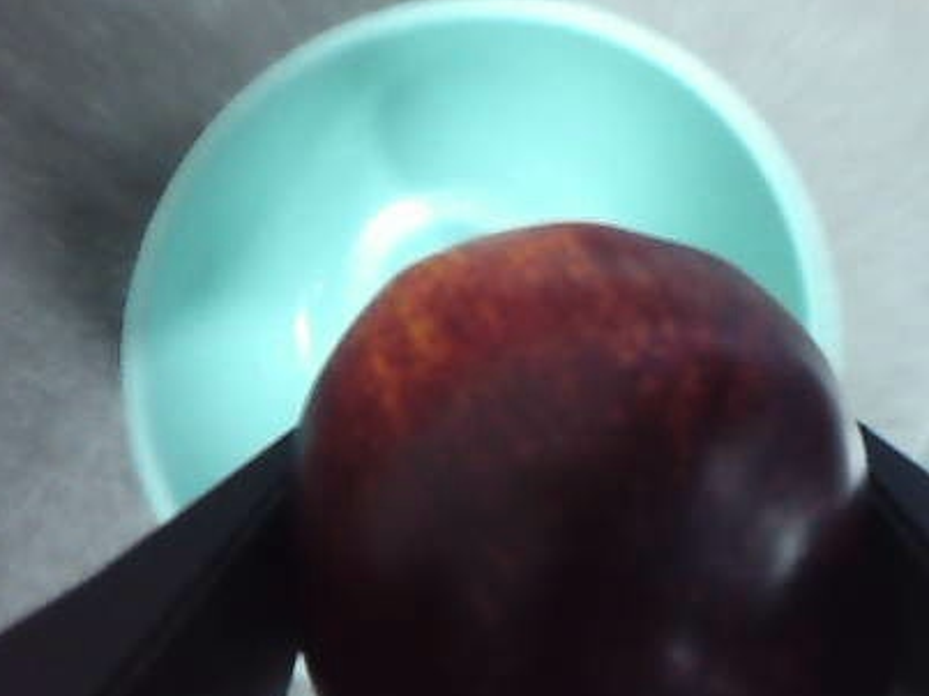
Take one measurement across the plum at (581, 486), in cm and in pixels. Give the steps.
True span ~ 5.0 cm
Edge pixels: (300, 486), (851, 486)
Apparent span = 851 - 300 = 551 px
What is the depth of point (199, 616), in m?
0.087
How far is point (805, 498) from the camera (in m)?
0.092
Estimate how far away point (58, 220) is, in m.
0.215
